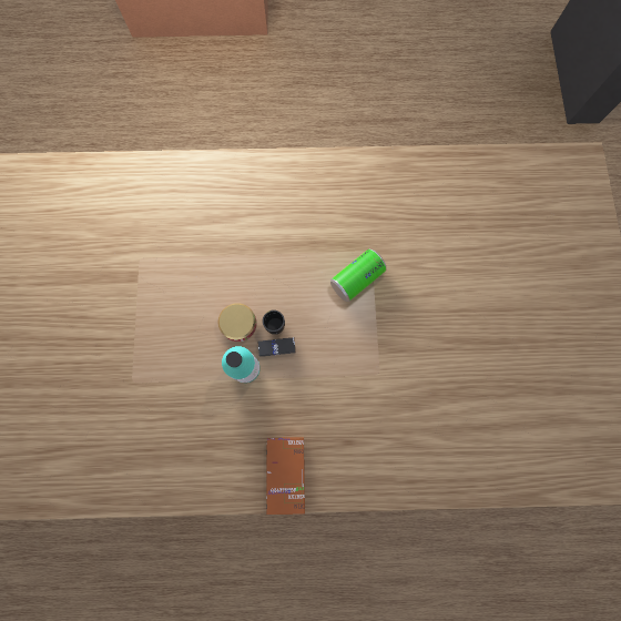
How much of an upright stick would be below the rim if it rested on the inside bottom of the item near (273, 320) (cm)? 5.4
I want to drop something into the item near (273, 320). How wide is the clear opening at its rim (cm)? 4.3
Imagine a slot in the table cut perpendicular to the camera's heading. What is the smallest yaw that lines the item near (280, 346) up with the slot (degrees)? 6
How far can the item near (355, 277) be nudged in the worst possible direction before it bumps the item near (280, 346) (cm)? 14.5
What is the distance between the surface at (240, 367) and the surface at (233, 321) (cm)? 16.5
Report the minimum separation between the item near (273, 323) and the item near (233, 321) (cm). 2.0
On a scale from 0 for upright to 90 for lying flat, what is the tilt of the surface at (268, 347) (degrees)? 89
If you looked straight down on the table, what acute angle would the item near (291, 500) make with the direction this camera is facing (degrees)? 2
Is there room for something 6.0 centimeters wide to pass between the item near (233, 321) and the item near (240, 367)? No.
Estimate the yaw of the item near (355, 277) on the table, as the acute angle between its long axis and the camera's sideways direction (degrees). 40
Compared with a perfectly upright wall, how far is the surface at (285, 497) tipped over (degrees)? 90
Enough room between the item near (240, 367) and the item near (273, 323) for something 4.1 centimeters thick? Yes.
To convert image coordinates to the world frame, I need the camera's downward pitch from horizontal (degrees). 76
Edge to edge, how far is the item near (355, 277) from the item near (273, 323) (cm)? 13.6
